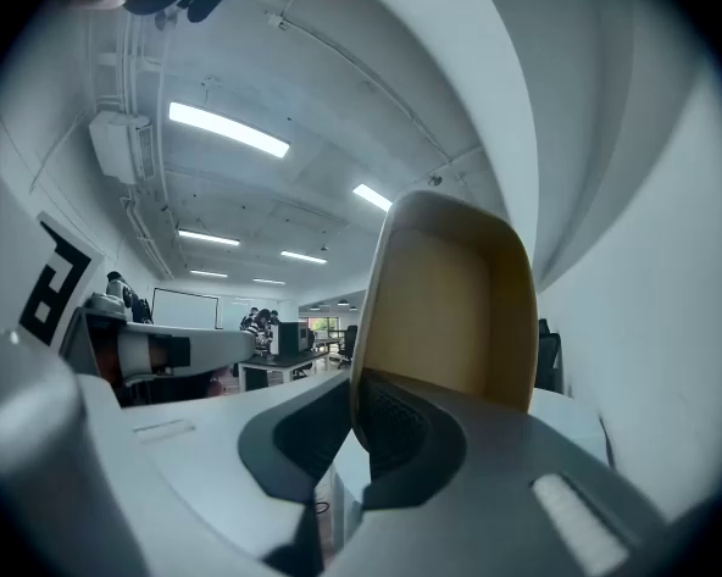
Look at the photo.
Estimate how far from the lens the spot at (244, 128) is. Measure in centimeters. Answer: The camera is 117.3 centimeters from the spot at (244, 128).
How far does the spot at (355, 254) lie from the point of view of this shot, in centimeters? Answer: I'd estimate 547.3 centimeters.
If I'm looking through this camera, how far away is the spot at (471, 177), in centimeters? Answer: It's about 221.9 centimeters away.
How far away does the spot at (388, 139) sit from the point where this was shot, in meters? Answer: That's 1.816 meters.
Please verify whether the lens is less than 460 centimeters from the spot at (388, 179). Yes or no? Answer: yes
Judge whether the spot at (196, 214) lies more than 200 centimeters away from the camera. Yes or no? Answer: yes
